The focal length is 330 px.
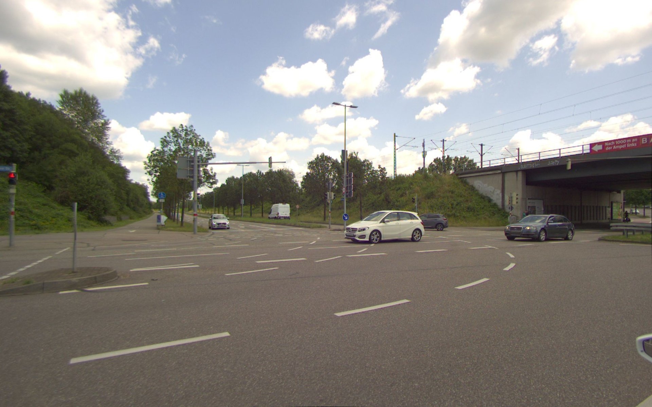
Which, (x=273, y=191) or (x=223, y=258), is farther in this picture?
(x=273, y=191)

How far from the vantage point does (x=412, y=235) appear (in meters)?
17.1

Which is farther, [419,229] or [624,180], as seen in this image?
[624,180]

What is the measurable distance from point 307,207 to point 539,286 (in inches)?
2867

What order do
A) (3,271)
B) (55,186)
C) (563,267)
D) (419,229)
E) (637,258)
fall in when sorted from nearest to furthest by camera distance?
1. (3,271)
2. (563,267)
3. (637,258)
4. (419,229)
5. (55,186)

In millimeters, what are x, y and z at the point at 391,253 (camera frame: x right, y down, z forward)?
(2091, 1500, 11051)

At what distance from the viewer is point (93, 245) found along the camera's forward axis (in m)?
15.0

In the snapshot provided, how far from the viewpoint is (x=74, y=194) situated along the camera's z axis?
1276 inches

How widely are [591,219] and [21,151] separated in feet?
235

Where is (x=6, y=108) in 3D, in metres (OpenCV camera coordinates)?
(-30.58, -8.89, 31.74)

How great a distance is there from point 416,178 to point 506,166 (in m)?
13.7

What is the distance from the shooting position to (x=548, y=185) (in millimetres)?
42562

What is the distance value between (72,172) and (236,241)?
26.4 metres

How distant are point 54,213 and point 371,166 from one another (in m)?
32.5

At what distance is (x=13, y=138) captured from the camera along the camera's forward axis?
32.1 meters

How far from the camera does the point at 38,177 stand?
114 ft

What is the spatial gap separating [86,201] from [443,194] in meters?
39.9

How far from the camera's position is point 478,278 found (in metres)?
7.04

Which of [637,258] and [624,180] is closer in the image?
[637,258]

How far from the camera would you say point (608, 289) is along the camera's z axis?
6.37 meters

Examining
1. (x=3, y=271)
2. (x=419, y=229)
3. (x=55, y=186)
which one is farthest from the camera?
(x=55, y=186)

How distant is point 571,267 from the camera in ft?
29.1

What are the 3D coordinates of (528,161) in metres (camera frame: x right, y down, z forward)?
(22.47, -4.84, 37.51)
